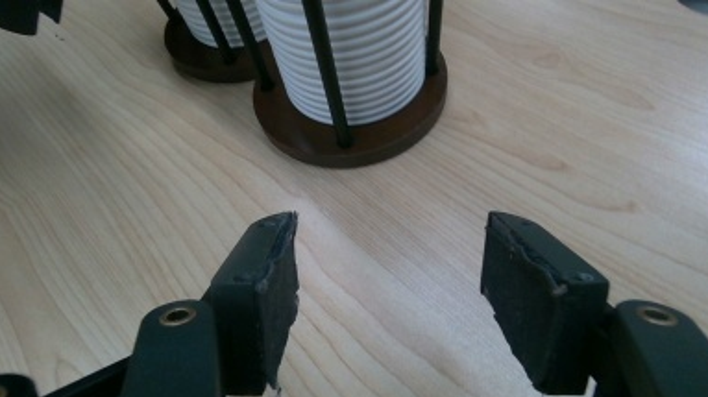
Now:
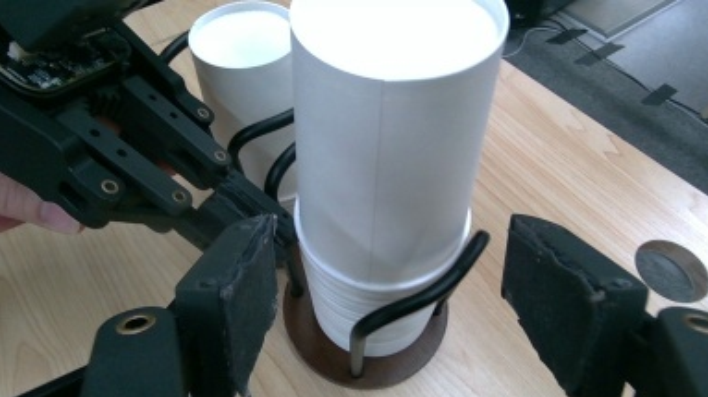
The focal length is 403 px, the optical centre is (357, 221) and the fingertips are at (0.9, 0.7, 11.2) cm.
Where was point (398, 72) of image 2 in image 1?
out of view
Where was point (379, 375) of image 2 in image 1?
[374, 147]
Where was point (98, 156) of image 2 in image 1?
out of view
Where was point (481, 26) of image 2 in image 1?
out of view
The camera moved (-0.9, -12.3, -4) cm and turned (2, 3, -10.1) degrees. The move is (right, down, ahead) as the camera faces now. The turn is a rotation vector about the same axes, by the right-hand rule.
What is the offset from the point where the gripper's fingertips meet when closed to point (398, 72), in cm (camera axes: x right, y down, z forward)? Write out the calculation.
Match in image 1: out of view, so can't triangulate
Estimated depth ~ 9.6 cm
Right of the camera = (x - centre x) * depth / focal length = (398 - 357) * 9.6 / 403 = 1.0 cm
Down from the camera = (y - centre y) * depth / focal length = (72 - 221) * 9.6 / 403 = -3.5 cm
From the fingertips = (right, down, depth) - fingertips = (1.0, -3.5, 9.6) - (0.9, 0.7, 11.2) = (0.1, -4.2, -1.6) cm
Is that point where the fingertips would close? no
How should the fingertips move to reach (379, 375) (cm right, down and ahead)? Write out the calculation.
Match in image 1: (374, 147)
Lens distortion: small
Corrected for the turn = (374, 147) rotated by (-2, -3, 10.1) degrees = (364, 164)
Shift in y = 164 - 375 = -211 px
Pixels from centre = 164 - 221 = -57 px
Depth = (focal length * move down - pixels from centre * move ahead) / shift = (403 * (-12.3) - (-57) * (-4)) / (-211) = (-4956.9 - 228) / (-211) = -5184.9 / (-211) = 24.6 cm
Right of the camera = (x - centre x) * depth / focal length = (379 - 357) * 24.6 / 403 = 1.3 cm
Down from the camera = (y - centre y) * depth / focal length = (375 - 221) * 24.6 / 403 = 9.4 cm
From the fingertips = (right, down, depth) - fingertips = (1.3, 9.4, 24.6) - (0.9, 0.7, 11.2) = (0.4, 8.7, 13.4) cm
Is that point where the fingertips would close? no
